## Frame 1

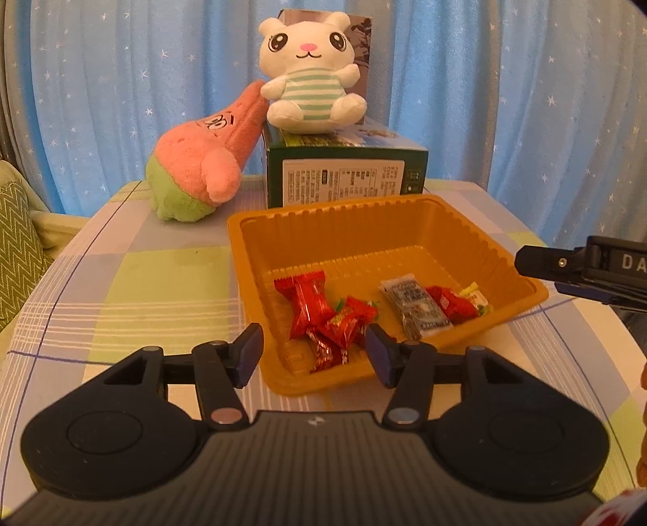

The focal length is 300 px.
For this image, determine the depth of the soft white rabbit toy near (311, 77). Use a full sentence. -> The range from the camera to the soft white rabbit toy near (311, 77) is 31.6 centimetres.
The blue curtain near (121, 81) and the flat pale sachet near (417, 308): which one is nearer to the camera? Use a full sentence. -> In the depth comparison of the blue curtain near (121, 81) and the flat pale sachet near (417, 308), the closer one is the flat pale sachet.
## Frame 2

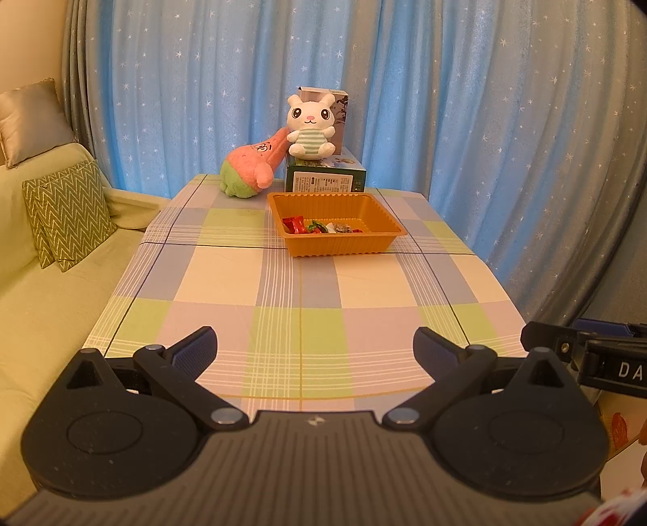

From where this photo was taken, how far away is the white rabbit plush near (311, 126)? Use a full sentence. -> Measured from the camera, the white rabbit plush near (311, 126) is 72.5 centimetres away.
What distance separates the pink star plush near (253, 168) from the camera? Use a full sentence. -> In camera coordinates, the pink star plush near (253, 168) has a depth of 78.6 centimetres.
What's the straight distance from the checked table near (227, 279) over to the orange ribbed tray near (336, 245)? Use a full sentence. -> As the crow flies, the checked table near (227, 279) to the orange ribbed tray near (336, 245) is 22.9 centimetres.
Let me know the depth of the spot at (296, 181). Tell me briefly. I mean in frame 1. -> The spot at (296, 181) is at a depth of 34.8 centimetres.
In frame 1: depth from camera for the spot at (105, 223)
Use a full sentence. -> The spot at (105, 223) appears at a camera distance of 41.2 centimetres.
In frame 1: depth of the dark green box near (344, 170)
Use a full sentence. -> The dark green box near (344, 170) appears at a camera distance of 35.1 centimetres.
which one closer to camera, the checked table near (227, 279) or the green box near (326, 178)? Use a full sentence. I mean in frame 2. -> When the checked table near (227, 279) and the green box near (326, 178) are compared by distance to the camera, the closer is the checked table.
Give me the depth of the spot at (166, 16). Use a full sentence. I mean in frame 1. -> The spot at (166, 16) lies at roughly 47.9 centimetres from the camera.
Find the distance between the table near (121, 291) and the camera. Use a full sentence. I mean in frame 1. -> The table near (121, 291) lies at roughly 29.7 centimetres from the camera.
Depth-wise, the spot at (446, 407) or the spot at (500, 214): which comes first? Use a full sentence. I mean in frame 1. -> In the comparison between the spot at (446, 407) and the spot at (500, 214), the closer to the camera is the spot at (446, 407).
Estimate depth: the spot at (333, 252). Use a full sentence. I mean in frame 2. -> The spot at (333, 252) appears at a camera distance of 63.9 centimetres.
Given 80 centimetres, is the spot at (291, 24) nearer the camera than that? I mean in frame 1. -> yep
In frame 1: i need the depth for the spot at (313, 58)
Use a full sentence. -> The spot at (313, 58) appears at a camera distance of 30.7 centimetres.
